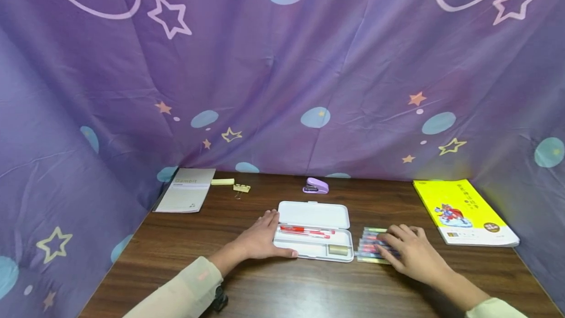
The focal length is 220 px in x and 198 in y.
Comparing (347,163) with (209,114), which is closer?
(209,114)

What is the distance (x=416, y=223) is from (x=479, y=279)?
17.5cm

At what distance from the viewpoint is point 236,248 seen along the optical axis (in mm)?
469

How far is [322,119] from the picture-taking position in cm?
55.7

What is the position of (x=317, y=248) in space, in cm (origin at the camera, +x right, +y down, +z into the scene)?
(8.8, 25.2, 56.7)

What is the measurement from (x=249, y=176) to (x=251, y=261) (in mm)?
328

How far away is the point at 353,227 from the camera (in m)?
0.618

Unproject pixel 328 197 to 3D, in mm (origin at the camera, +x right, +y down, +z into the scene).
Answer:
(146, 135, 712)

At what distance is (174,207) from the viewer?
0.676 metres

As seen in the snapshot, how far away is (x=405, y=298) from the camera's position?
0.491m

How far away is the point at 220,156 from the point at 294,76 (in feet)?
1.289

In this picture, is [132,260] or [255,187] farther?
[255,187]

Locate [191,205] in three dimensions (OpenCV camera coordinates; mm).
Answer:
(-280, 158, 678)

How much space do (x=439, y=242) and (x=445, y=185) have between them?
23.4 cm

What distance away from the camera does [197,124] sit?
56.6cm

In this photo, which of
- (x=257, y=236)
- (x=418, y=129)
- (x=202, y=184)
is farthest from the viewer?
(x=202, y=184)

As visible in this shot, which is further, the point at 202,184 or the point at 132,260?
the point at 202,184

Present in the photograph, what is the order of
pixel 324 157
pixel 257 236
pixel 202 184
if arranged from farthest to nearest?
pixel 202 184 → pixel 324 157 → pixel 257 236

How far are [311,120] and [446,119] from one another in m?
0.326

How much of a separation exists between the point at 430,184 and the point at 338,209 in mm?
333

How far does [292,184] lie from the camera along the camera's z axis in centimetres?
75.8

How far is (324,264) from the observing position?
0.544m

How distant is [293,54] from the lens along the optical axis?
0.455 metres
